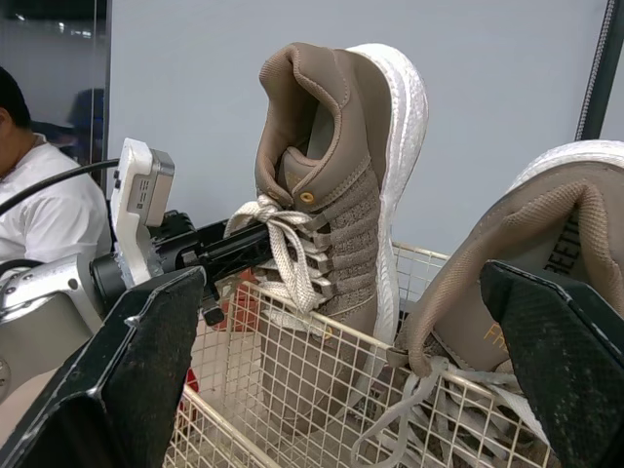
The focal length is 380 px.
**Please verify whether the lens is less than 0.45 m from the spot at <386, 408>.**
yes

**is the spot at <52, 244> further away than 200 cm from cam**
no

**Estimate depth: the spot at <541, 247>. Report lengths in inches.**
6.2

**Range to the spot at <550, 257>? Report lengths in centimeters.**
15.8

